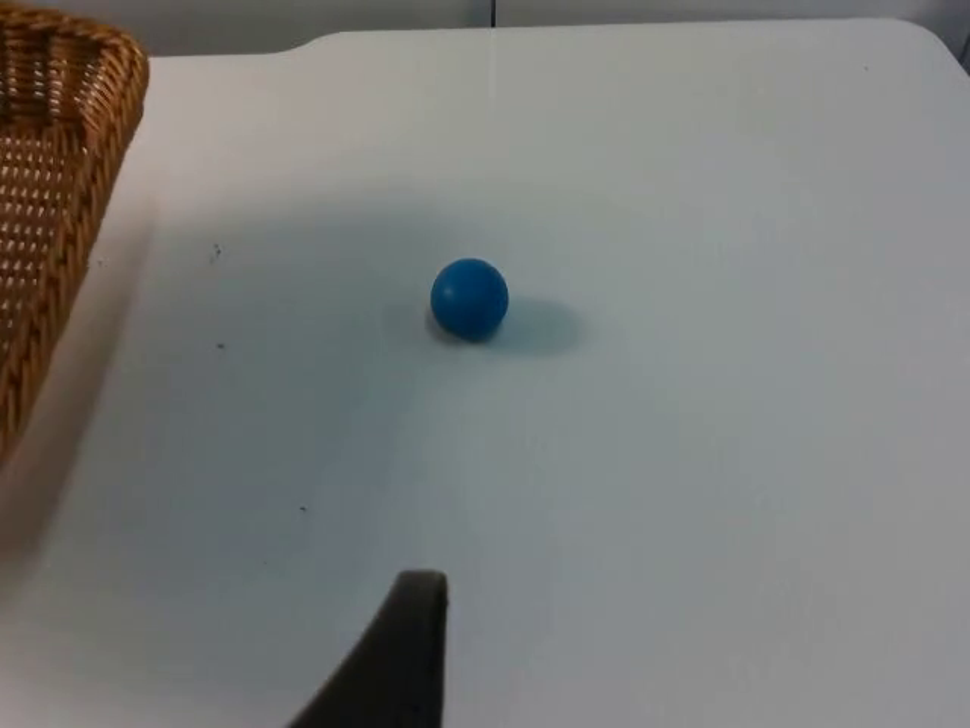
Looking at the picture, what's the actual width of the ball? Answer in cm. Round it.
4 cm.

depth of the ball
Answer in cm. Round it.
47 cm.

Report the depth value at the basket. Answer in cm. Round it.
51 cm.

